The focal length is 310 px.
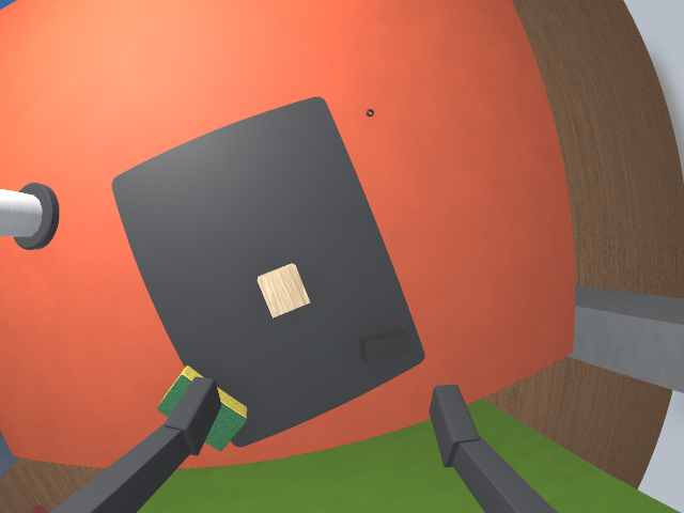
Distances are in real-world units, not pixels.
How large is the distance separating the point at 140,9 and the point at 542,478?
1145 mm

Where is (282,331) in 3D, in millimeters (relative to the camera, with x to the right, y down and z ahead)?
(-73, 92, 374)

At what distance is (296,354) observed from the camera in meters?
0.379

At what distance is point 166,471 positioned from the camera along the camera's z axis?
0.248 ft

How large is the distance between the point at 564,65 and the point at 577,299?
57.72 inches

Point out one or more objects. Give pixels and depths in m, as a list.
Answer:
- sponge (226,418): 0.322 m
- block (283,290): 0.330 m

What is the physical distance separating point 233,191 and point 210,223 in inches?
1.87

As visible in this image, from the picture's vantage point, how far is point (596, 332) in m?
0.935

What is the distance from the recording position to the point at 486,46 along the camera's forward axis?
44.8 centimetres

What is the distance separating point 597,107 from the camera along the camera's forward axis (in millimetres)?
1463

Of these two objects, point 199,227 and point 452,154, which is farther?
point 452,154

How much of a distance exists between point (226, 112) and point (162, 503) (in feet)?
2.736

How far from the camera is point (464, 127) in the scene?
1.422ft

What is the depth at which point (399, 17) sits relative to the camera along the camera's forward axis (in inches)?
15.91

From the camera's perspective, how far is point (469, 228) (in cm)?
43.7

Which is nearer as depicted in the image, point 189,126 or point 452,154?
point 189,126

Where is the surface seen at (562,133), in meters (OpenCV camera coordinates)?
(1.213, -0.678, 1.340)
